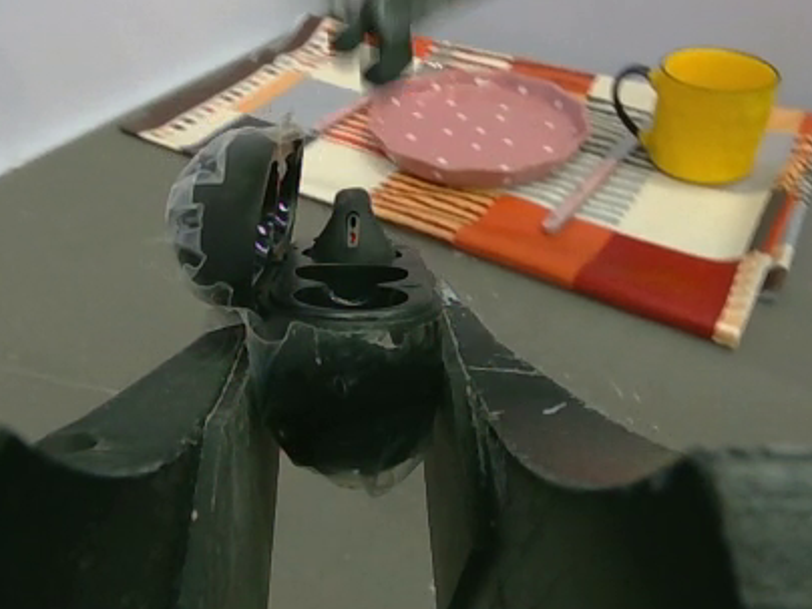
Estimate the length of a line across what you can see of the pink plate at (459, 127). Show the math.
Actual size ≈ 19.3 cm
Edges: (370, 127), (587, 127)
Apparent size = 587 − 370 = 217 px
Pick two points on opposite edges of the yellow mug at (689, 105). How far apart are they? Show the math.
Actual size ≈ 11.1 cm
Edges: (671, 174), (705, 48)
Apparent size = √((705 − 671)² + (174 − 48)²) = 131 px
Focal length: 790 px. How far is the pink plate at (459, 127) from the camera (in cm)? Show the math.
Distance from the camera = focal length × actual size ÷ apparent size = 790 × 19.3 ÷ 217 = 70.3 cm
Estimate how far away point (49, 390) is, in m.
0.478
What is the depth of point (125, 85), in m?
0.825
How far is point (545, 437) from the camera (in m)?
0.077
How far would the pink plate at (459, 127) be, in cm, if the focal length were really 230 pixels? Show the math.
Distance from the camera = focal length × actual size ÷ apparent size = 230 × 19.3 ÷ 217 = 20.5 cm
